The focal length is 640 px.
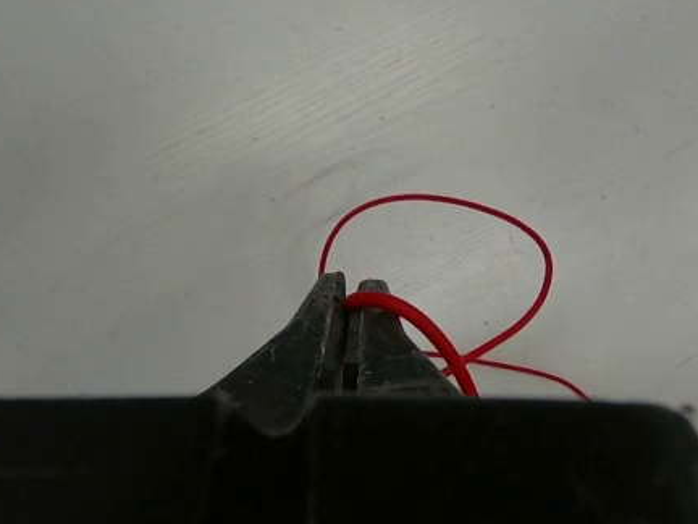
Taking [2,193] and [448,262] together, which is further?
[448,262]

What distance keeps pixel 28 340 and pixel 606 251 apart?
0.344 meters

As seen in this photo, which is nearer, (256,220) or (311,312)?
(311,312)

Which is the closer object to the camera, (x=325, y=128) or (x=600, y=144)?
(x=325, y=128)

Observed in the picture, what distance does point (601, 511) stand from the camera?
0.102ft

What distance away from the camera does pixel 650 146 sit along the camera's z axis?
391mm

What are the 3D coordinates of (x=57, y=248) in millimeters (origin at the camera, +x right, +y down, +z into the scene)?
(-156, -8, 347)

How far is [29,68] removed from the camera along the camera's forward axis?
331 mm

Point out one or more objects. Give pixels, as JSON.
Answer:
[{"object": "cable", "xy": [545, 251]}]

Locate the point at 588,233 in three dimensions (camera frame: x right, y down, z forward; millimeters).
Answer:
(152, -18, 394)

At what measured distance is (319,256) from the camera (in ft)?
1.212

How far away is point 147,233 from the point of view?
1.157 ft

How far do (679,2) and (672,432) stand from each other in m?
0.432

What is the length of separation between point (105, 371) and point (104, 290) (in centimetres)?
4.5

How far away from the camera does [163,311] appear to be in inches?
14.20

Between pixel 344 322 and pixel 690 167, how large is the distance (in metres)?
0.366

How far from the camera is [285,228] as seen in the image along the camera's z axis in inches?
14.33

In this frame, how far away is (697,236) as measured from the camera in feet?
1.332
